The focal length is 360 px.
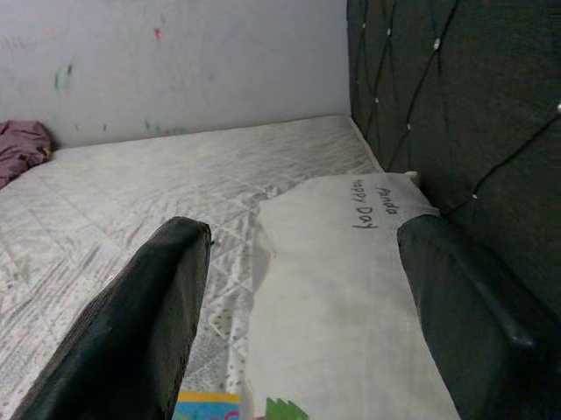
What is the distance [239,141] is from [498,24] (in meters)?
0.993

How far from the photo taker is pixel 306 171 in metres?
1.032

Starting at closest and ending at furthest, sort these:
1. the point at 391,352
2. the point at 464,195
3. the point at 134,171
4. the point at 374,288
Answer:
the point at 391,352, the point at 374,288, the point at 464,195, the point at 134,171

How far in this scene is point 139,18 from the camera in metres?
1.291

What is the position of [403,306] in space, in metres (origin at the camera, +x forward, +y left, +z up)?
(0.359, -0.123, -0.101)

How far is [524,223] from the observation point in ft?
1.273

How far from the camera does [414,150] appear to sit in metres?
0.710

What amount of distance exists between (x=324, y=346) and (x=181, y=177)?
86.6cm

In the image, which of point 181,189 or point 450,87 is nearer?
point 450,87

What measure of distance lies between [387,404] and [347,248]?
0.191 m

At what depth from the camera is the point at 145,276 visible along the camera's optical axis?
0.068 m

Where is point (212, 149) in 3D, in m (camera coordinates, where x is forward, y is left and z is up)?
(1.288, 0.249, 0.208)

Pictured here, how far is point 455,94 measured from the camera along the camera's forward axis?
51.5 cm

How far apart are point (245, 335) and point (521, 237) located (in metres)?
0.407

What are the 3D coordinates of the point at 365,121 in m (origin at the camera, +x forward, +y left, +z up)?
(1.140, -0.267, 0.274)

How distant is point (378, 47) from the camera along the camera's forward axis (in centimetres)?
88.3

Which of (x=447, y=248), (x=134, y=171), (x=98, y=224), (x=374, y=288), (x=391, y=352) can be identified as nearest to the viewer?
(x=447, y=248)

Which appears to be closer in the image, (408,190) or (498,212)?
(498,212)

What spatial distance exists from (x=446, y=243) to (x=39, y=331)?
74.6 centimetres

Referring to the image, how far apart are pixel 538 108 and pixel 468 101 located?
0.453 ft

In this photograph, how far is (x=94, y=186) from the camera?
3.722 ft

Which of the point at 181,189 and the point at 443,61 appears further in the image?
the point at 181,189

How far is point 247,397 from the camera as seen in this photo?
0.373 metres
